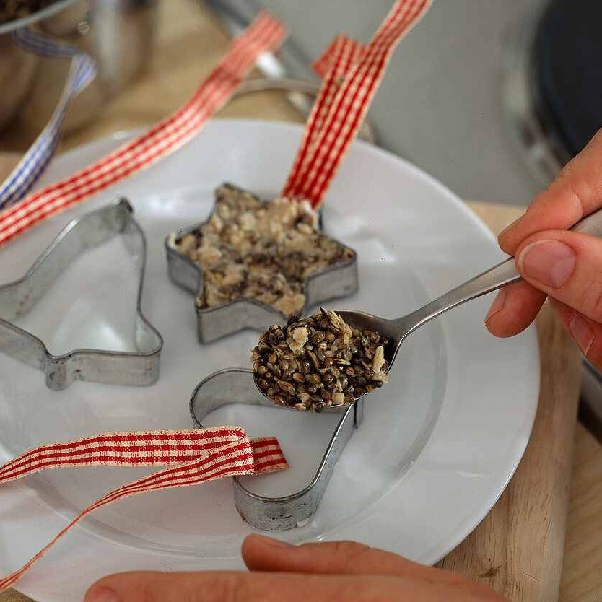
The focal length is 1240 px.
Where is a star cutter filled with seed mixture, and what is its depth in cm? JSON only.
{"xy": [257, 264], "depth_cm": 44.7}
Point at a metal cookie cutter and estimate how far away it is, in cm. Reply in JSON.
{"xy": [40, 283], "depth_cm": 45.5}
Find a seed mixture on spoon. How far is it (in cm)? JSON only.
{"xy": [318, 362], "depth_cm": 39.9}
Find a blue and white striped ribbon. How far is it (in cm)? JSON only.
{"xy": [49, 131], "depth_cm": 49.1}
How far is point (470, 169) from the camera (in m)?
0.530
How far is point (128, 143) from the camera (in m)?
0.491
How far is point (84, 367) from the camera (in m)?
0.428
